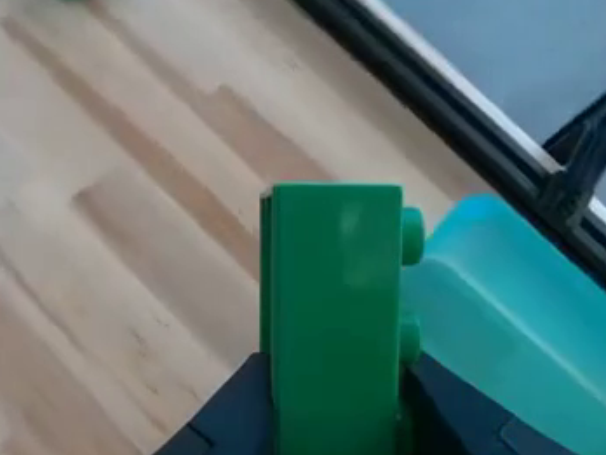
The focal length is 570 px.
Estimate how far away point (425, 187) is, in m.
0.334
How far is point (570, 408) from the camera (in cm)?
31.0
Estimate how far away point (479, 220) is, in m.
0.276
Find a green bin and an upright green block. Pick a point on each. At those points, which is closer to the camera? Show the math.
Green bin: at (582, 356), depth ≈ 31.0 cm
Upright green block: at (331, 328), depth ≈ 8.5 cm
Comparison: 8.5 < 31.0
Answer: upright green block
